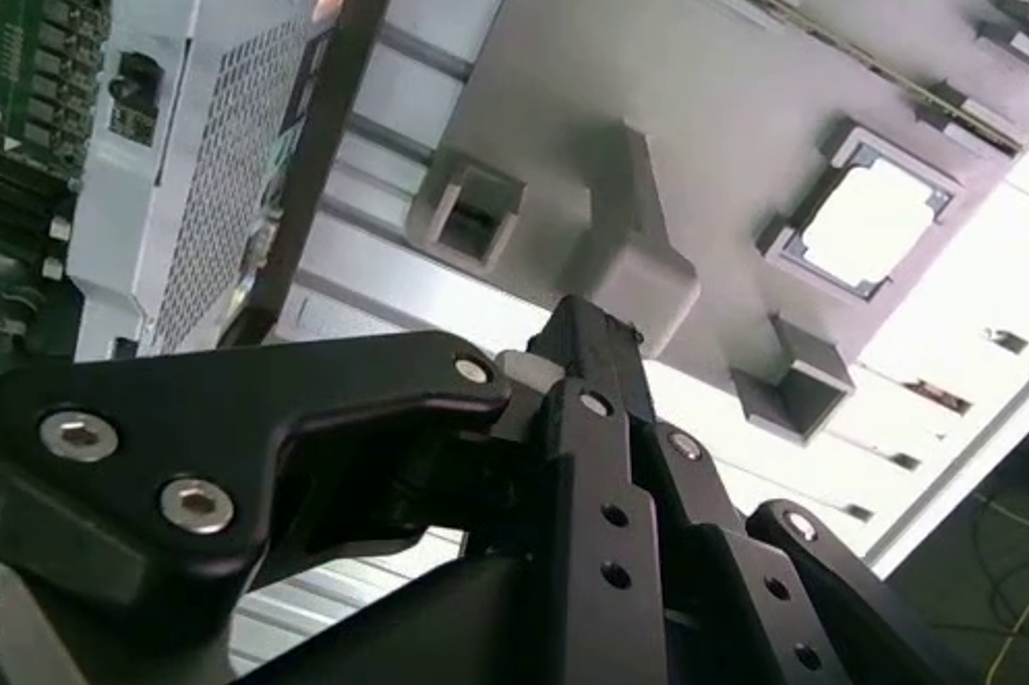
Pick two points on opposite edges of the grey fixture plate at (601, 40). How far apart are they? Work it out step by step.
True span ~ 21.4 cm
Edges: (506, 2), (969, 214)
Span in pixels = sqrt((969 - 506)**2 + (214 - 2)**2) = 509 px
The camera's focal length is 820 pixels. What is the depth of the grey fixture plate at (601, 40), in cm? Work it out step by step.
Depth = focal length * true span / span in pixels = 820 * 21.4 / 509 = 34.5 cm
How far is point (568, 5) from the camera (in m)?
0.316
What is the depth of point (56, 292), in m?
0.362
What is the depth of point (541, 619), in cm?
7.5
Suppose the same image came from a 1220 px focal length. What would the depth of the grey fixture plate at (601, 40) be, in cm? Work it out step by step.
Depth = focal length * true span / span in pixels = 1220 * 21.4 / 509 = 51.3 cm
